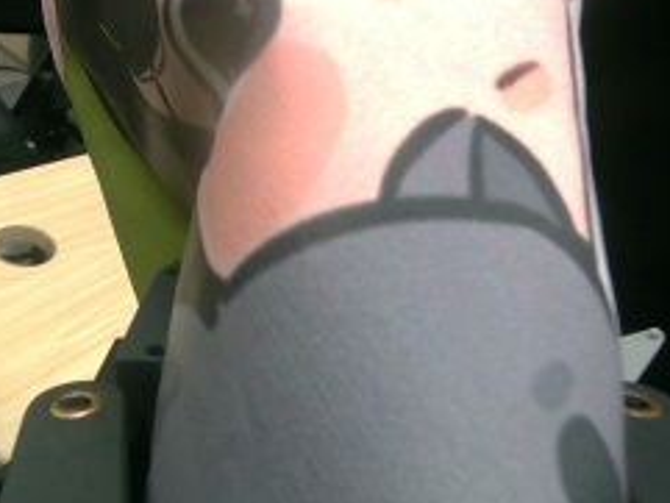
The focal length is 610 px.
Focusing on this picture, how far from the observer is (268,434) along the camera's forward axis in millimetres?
55

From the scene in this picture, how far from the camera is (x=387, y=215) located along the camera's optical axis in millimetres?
58

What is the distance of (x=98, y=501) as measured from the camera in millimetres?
60

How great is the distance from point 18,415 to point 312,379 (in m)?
0.35

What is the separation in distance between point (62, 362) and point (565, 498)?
38.6 centimetres

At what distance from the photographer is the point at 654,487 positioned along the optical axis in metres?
0.07

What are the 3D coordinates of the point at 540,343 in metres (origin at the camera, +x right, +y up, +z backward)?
(0.019, -0.009, -0.059)

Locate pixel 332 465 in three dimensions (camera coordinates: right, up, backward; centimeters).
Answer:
(0.0, -1.9, -5.2)

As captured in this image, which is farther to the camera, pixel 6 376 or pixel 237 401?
pixel 6 376

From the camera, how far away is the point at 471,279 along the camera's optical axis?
57 millimetres

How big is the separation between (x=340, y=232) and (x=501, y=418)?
2.2cm

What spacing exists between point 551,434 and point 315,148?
0.114 feet

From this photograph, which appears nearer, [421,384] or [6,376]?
[421,384]

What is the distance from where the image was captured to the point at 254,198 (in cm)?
6.2

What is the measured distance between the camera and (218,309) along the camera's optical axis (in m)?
0.06

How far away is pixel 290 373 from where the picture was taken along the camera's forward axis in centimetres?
5.6

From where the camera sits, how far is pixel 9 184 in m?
0.49

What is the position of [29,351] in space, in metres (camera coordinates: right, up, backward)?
(-0.202, -0.066, -0.376)

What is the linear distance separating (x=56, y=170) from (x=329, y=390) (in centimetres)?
55.6
